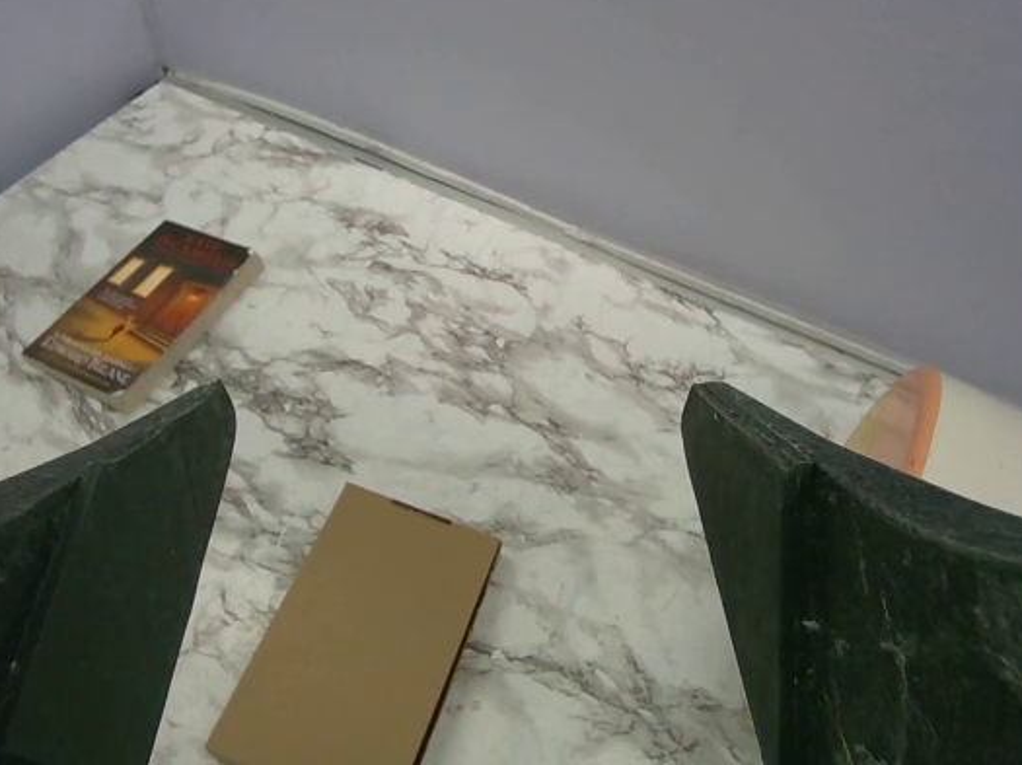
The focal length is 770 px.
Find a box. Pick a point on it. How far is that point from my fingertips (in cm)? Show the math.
Where the fingertips would meet: pixel (457, 395), depth ≈ 14.9 cm
Box: pixel (343, 682), depth ≈ 51.4 cm
Forward = object depth - fingertip depth = 51.4 - 14.9 = 36.5 cm
Right of the fingertips ≈ -9.3 cm
Down from the fingertips ≈ 23.8 cm
Total distance = sqrt(forward^2 + right^2 + down^2) = sqrt(36.5^2 + (-9.3)^2 + 23.8^2) = 44.6 cm
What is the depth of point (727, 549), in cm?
12.6
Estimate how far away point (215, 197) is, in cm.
85.7
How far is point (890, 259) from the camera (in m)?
0.667
